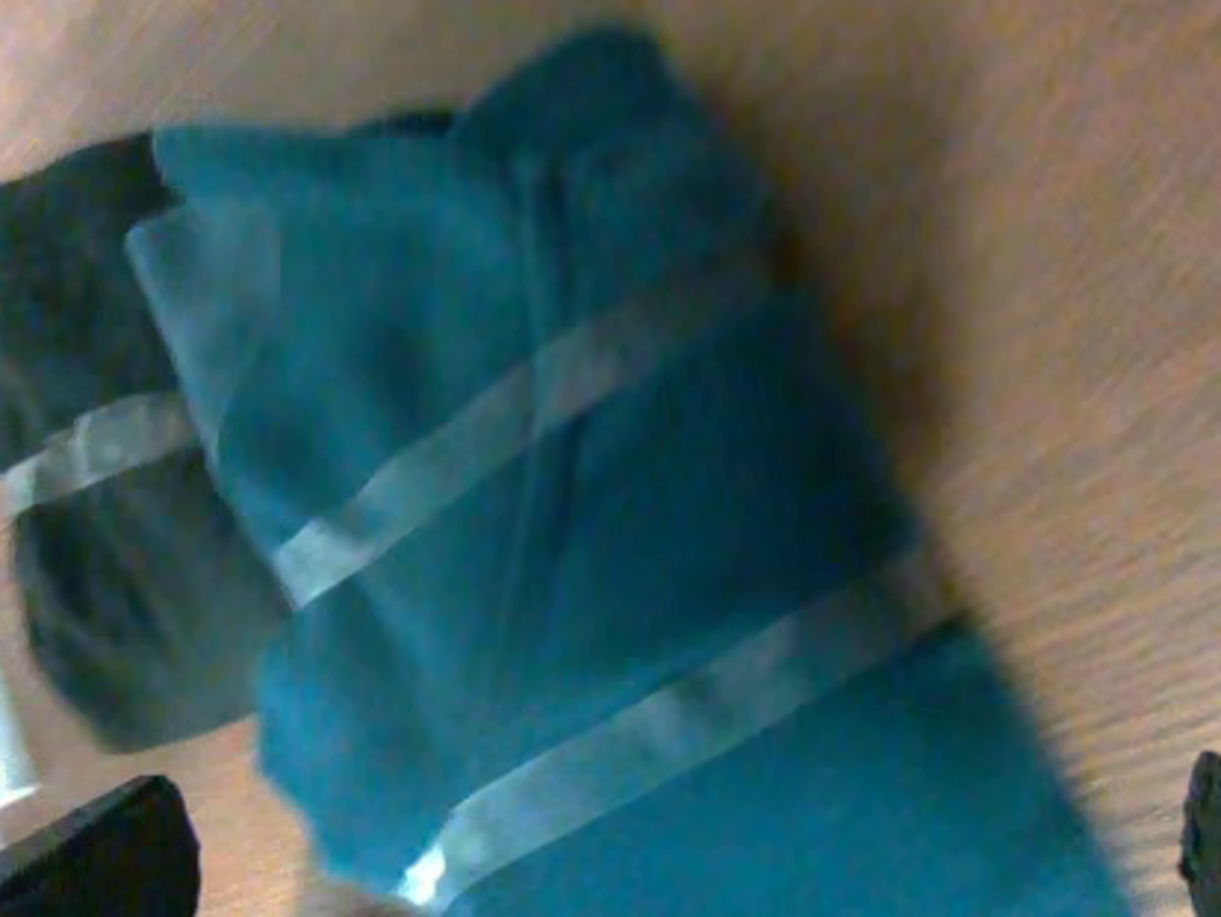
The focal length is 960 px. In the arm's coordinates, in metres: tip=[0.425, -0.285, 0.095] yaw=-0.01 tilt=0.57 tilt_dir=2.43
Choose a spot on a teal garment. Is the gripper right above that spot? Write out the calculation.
Teal garment: pixel (856, 868)
Spot straight below the gripper: (847, 652)
Gap right in the picture ≈ 0.003 m
Gap up in the picture ≈ -0.036 m
Picture right, in the arm's axes = (cos(yaw), sin(yaw)) = (cos(-0.01), sin(-0.01)) = (1.000, -0.010)
Picture up, in the arm's axes = (-sin(yaw), cos(yaw)) = (0.010, 1.000)
Move = gap right * picture right + gap up * picture up = 0.003 * (1.000, -0.010) + (-0.036) * (0.010, 1.000) = (0.003, -0.036) m
Target = tip + move = (0.425, -0.285) + (0.003, -0.036) = (0.428, -0.321) m
Distance to move = sqrt(0.003^2 + (-0.036)^2) = 0.036 m
Lined up (within 0.02 m)? 0.036 >= 0.02, so no
